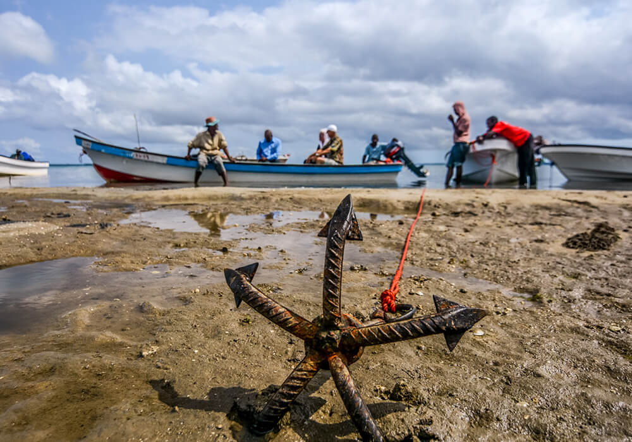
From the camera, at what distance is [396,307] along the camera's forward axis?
6.35 feet

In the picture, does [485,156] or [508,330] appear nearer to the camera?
[508,330]

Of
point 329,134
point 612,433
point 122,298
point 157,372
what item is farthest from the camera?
point 329,134

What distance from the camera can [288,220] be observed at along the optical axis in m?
5.62

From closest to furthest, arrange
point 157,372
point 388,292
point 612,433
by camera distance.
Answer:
point 612,433, point 157,372, point 388,292

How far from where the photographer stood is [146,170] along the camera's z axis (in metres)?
15.3

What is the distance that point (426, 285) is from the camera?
9.38 feet

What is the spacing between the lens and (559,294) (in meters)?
2.66

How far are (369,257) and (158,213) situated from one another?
4092 mm

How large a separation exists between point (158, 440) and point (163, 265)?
84.2 inches

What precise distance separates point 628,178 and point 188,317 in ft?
61.2

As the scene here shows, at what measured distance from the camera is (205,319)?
7.05 feet

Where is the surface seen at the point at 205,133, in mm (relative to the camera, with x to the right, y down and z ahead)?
(-3690, -2912, 12305)

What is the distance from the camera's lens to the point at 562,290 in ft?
8.97

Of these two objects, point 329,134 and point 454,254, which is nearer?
point 454,254

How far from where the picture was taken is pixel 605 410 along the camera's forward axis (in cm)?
144

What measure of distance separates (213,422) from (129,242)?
3.07m

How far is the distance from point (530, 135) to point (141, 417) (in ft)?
49.3

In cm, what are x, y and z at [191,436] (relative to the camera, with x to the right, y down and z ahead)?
(-43, 75, 128)

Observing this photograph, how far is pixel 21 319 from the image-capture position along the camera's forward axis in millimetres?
2115

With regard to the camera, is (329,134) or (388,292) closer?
(388,292)

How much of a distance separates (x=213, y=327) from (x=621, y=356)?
2.09 m

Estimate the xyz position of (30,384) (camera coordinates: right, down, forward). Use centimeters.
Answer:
(-115, 66, 149)
